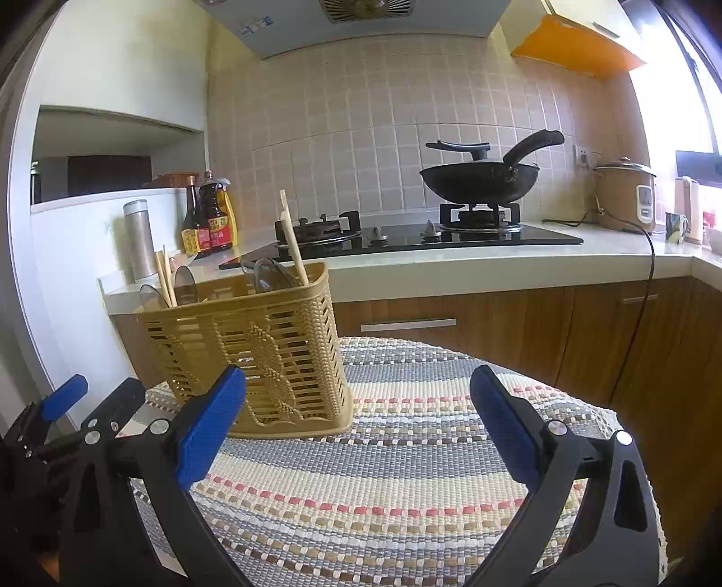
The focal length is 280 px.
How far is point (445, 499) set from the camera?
15.4 centimetres

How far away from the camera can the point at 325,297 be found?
0.697ft

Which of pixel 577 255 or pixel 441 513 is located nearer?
pixel 441 513

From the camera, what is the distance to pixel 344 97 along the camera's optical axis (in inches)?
31.58

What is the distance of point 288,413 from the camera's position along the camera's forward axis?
22.6cm

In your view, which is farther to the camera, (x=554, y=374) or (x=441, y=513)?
(x=554, y=374)

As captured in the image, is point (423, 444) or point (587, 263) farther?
point (587, 263)

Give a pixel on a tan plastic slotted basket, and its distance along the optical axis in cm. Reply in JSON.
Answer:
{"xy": [266, 343], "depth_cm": 20.0}

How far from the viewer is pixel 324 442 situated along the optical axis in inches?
8.93

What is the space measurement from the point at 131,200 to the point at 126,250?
0.147 metres

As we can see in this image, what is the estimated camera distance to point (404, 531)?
0.135m

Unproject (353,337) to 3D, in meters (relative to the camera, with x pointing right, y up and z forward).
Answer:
(-0.009, -0.064, 0.401)

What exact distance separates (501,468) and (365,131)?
97.3 cm

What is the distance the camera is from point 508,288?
36.3 centimetres

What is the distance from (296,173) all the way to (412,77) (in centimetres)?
55.3

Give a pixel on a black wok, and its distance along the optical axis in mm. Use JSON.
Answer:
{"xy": [481, 179], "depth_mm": 507}

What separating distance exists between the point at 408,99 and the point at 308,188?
0.481 m

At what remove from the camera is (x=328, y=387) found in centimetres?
21.9

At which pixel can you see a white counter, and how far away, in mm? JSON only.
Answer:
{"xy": [451, 267], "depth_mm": 363}

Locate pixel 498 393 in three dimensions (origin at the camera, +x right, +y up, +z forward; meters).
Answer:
(0.047, -0.034, 0.081)

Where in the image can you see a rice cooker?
(625, 194)

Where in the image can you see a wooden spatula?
(293, 244)

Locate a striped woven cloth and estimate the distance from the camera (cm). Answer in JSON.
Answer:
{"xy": [406, 452], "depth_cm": 20.5}
